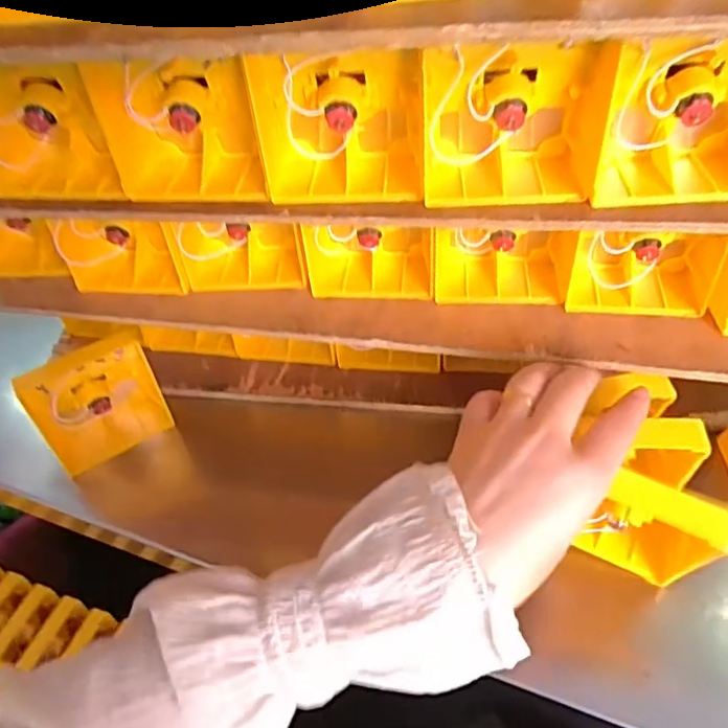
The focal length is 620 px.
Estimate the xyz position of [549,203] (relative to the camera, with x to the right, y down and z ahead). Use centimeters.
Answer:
(9.3, -8.0, 30.9)

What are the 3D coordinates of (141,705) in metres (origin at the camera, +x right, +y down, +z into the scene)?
(-0.092, 0.141, 0.255)

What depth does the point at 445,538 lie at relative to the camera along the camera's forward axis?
260 millimetres

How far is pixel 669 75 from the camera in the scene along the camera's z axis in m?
0.28

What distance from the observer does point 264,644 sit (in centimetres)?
26.3

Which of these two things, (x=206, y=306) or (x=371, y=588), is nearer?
(x=371, y=588)

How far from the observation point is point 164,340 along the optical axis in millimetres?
542

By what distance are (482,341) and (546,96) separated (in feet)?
0.47

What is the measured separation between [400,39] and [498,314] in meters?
0.21

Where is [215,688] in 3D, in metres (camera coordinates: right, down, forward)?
(-0.060, 0.132, 0.252)

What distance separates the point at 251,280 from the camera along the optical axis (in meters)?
0.44

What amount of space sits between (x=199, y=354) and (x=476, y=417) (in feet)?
0.93

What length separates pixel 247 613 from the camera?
0.895 feet

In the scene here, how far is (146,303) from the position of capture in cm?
43.1

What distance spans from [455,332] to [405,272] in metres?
0.06

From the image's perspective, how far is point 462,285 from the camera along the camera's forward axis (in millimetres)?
411

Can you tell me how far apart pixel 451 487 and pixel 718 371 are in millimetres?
184

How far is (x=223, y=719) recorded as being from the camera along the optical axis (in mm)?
251

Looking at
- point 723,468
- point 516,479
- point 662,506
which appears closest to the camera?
point 516,479

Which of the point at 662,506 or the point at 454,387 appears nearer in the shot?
the point at 662,506

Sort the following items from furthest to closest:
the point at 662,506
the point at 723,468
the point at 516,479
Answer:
the point at 723,468, the point at 662,506, the point at 516,479

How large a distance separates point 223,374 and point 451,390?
186 mm

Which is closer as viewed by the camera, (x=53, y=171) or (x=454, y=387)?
(x=53, y=171)
